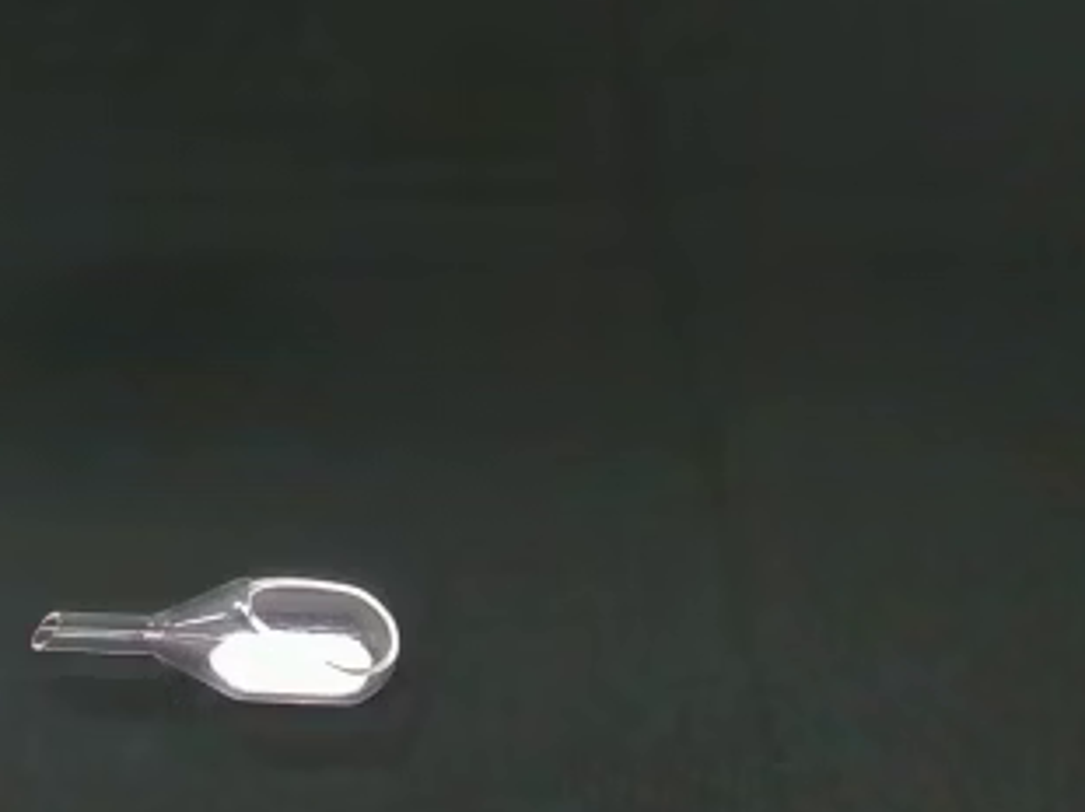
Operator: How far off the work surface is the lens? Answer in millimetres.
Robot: 495 mm
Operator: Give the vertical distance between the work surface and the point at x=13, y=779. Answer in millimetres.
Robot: 0 mm
